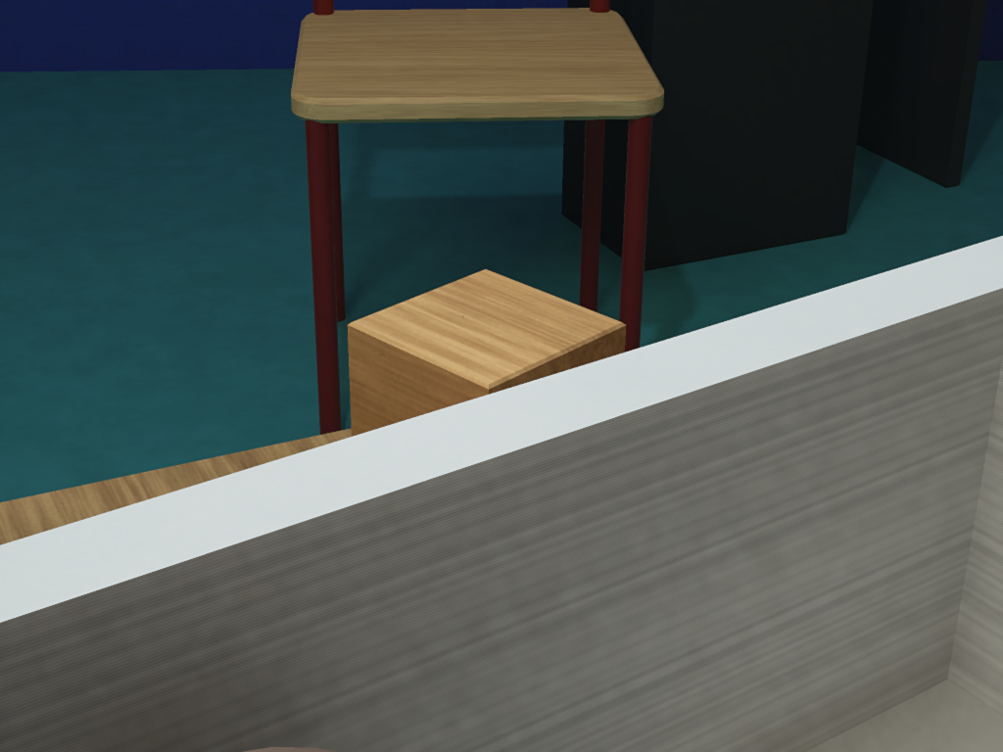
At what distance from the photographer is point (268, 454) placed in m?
0.334

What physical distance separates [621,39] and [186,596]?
1.951 meters

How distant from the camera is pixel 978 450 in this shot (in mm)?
243

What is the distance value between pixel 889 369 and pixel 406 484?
7.9 centimetres

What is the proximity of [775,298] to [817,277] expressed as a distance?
0.115m

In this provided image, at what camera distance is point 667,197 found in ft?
8.185

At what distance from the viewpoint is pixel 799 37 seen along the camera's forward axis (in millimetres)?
2476

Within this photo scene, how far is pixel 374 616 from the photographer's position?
183 millimetres

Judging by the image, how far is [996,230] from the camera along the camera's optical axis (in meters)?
2.715

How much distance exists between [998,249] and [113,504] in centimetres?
17.6

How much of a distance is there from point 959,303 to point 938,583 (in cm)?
5.0

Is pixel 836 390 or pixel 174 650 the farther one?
pixel 836 390

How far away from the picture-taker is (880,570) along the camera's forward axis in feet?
0.786

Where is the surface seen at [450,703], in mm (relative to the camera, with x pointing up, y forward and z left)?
(-41, 196, 6)

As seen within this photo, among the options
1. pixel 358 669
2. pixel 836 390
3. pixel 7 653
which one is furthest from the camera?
pixel 836 390

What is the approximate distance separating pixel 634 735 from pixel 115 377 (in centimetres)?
204.6

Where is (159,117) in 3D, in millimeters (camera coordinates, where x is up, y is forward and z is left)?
(526, 3224, 698)

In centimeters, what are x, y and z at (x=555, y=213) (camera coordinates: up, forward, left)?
(28.3, 276.4, -9.5)

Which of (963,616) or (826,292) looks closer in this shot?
(826,292)

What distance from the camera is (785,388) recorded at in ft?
0.689

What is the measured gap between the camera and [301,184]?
288.3cm

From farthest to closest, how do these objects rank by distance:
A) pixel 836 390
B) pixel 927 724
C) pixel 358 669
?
pixel 927 724
pixel 836 390
pixel 358 669
